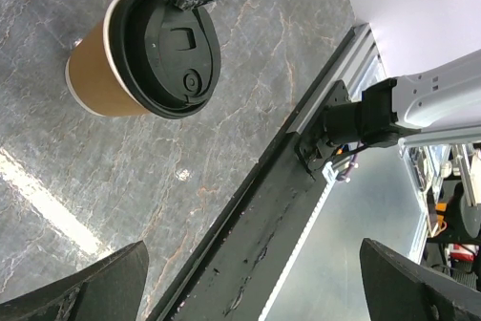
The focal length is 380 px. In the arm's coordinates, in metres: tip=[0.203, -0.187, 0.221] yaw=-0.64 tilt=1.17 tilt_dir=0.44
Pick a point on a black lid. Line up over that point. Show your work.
Black lid: pixel (165, 47)
Spot straight below the gripper: (52, 237)
Error right in the image ≈ 0.028 m
Error up in the image ≈ 0.128 m
Image right, in the arm's axes = (cos(yaw), sin(yaw)) = (cos(-0.64), sin(-0.64)) = (0.802, -0.597)
Image up, in the arm's axes = (-sin(yaw), cos(yaw)) = (0.597, 0.802)
Move = error right × image right + error up × image up = 0.028 × (0.802, -0.597) + 0.128 × (0.597, 0.802) = (0.099, 0.086) m
Target = tip + move = (0.203, -0.187) + (0.099, 0.086) = (0.302, -0.101) m
Length of the move = √(0.099² + 0.086²) = 0.131 m
Already lined up (within 0.02 m)? 0.131 ≥ 0.02, so no
